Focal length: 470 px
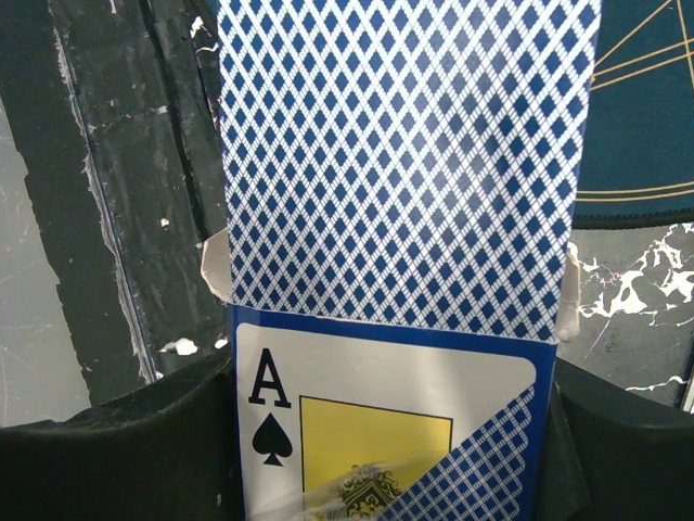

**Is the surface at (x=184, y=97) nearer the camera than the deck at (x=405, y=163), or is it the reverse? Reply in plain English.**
In the comparison between the surface at (x=184, y=97) and the deck at (x=405, y=163), the closer to the camera is the deck at (x=405, y=163).

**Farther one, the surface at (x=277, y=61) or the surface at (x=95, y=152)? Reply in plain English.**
Between the surface at (x=277, y=61) and the surface at (x=95, y=152), the greater distance from the camera belongs to the surface at (x=95, y=152).

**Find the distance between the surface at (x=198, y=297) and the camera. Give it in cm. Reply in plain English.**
Measured from the camera, the surface at (x=198, y=297) is 34.7 centimetres away.

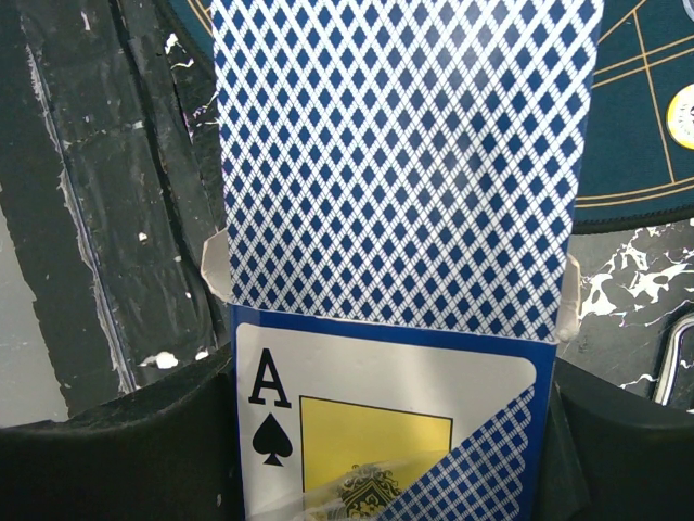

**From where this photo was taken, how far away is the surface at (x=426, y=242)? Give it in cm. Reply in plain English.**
The camera sees the surface at (x=426, y=242) at a depth of 7.9 centimetres.

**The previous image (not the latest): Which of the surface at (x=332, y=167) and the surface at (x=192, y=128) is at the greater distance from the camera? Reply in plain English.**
Comparing how far the surface at (x=332, y=167) and the surface at (x=192, y=128) are from the camera, the farther is the surface at (x=192, y=128).

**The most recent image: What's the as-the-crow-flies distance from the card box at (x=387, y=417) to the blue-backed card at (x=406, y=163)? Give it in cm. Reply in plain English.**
The distance separating the card box at (x=387, y=417) and the blue-backed card at (x=406, y=163) is roughly 4.7 centimetres.

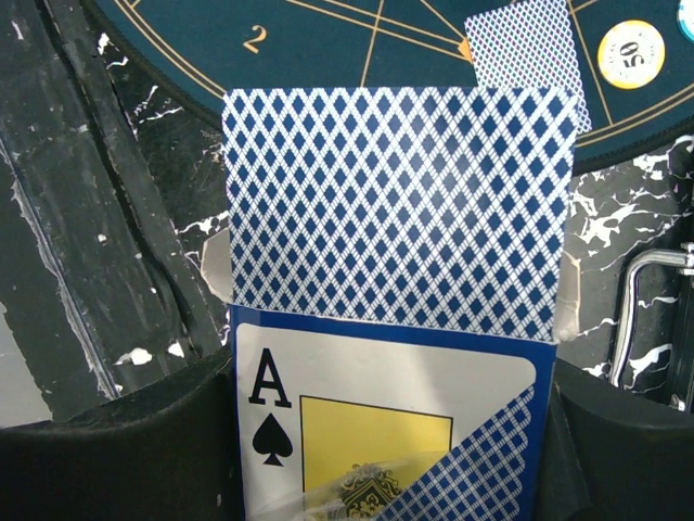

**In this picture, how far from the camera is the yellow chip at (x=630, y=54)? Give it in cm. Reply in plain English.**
Seen from the camera, the yellow chip at (x=630, y=54) lies at a depth of 27.4 centimetres.

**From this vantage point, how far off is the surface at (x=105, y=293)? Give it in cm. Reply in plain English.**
Along the camera's viewing axis, the surface at (x=105, y=293) is 36.0 centimetres out.

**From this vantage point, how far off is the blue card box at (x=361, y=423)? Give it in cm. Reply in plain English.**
The range from the camera to the blue card box at (x=361, y=423) is 9.1 centimetres.

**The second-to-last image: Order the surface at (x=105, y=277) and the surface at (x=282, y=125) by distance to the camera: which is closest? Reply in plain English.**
Comparing the surface at (x=105, y=277) with the surface at (x=282, y=125), the nearer to the camera is the surface at (x=282, y=125).

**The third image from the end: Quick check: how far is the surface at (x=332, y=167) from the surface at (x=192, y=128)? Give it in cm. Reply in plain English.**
In the real scene, the surface at (x=332, y=167) and the surface at (x=192, y=128) are separated by 28.3 centimetres, point to point.

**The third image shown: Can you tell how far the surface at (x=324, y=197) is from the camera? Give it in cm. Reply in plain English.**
The surface at (x=324, y=197) sits 8.5 centimetres from the camera.

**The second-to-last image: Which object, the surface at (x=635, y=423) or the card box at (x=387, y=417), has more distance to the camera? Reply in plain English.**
Out of the surface at (x=635, y=423) and the card box at (x=387, y=417), the one further from the camera is the card box at (x=387, y=417).

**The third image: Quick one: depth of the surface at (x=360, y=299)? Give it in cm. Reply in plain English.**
From the lens, the surface at (x=360, y=299) is about 8.6 centimetres away.

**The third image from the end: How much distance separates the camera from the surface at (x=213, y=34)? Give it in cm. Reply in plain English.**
The camera sees the surface at (x=213, y=34) at a depth of 32.0 centimetres.

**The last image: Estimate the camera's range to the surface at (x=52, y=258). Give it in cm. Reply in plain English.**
The range from the camera to the surface at (x=52, y=258) is 35.9 centimetres.

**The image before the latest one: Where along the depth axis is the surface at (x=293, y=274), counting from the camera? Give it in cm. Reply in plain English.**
Judging by eye, the surface at (x=293, y=274) is 8.8 centimetres from the camera.

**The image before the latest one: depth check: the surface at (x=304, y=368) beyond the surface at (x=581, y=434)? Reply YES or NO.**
YES.

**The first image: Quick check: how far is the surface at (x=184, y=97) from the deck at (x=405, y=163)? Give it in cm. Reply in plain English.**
The direct distance between the surface at (x=184, y=97) and the deck at (x=405, y=163) works out to 29.8 centimetres.

